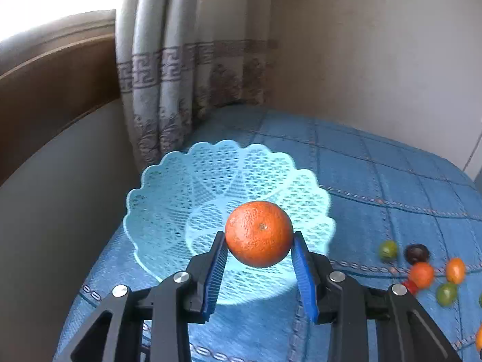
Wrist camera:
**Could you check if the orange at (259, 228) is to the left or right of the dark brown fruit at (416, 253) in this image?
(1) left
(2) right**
1

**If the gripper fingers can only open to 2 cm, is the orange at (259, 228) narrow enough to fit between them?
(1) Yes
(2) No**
2

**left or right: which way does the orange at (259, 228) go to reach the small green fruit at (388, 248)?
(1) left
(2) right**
2

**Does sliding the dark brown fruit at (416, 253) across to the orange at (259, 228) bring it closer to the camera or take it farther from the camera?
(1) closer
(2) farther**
1

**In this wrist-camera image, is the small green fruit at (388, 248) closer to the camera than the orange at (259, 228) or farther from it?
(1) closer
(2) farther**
2

